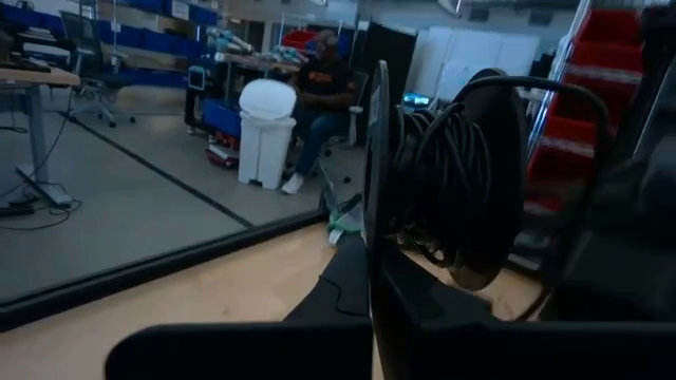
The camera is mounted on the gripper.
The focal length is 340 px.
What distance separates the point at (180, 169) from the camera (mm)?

2922 mm

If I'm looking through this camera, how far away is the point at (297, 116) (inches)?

118.7 in

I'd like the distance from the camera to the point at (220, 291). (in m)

0.375 m

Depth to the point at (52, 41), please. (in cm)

216.2 cm

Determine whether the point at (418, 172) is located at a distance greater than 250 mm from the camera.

No

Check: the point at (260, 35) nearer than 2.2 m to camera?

No

